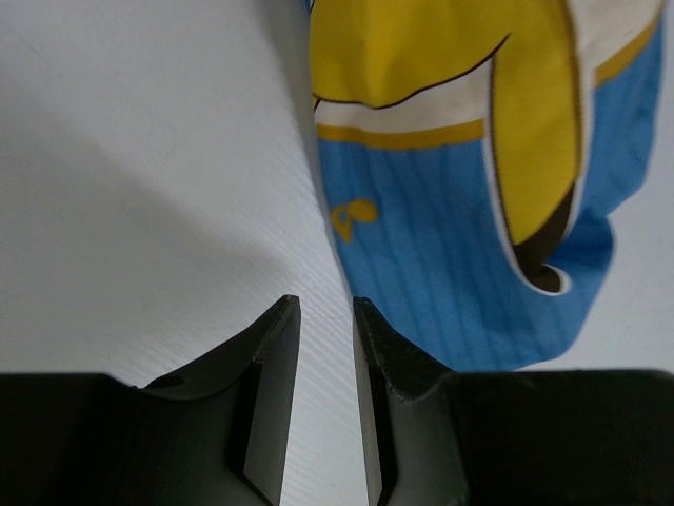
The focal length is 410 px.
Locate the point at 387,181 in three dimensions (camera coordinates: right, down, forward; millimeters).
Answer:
(19, -31, 165)

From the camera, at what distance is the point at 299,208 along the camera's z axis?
0.180 metres

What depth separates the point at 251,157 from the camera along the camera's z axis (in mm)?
169

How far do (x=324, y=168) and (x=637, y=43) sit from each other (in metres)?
0.112

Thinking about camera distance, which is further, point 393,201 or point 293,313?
point 393,201

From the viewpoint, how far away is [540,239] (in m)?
0.137

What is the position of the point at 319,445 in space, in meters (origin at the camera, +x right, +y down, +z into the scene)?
(-0.010, 0.096, 0.211)

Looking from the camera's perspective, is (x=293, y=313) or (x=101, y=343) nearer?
(x=293, y=313)

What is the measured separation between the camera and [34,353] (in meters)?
0.161

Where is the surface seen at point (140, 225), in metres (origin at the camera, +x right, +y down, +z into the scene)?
(-0.079, -0.013, 0.162)

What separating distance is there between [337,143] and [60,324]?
131 mm

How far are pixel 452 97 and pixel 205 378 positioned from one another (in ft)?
0.372

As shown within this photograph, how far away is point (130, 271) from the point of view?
0.165 m

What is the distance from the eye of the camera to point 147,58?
15.0 centimetres

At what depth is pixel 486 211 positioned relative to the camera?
14.1cm

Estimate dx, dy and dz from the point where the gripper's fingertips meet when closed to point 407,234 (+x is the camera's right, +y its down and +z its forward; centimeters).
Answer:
(3.4, -2.7, 2.6)

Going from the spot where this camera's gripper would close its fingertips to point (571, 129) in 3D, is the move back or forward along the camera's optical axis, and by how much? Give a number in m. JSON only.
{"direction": "back", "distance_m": 0.021}

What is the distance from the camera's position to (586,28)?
0.392 ft

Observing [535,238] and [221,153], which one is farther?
[221,153]

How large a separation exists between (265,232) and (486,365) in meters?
0.126

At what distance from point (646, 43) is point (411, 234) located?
98 mm

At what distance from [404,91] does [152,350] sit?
14.4 centimetres

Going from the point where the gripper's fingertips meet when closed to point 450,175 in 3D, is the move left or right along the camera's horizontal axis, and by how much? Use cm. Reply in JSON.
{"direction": "right", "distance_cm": 4.5}

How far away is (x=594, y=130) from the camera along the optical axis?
130 millimetres

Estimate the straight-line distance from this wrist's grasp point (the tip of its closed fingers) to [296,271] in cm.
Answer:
4.0
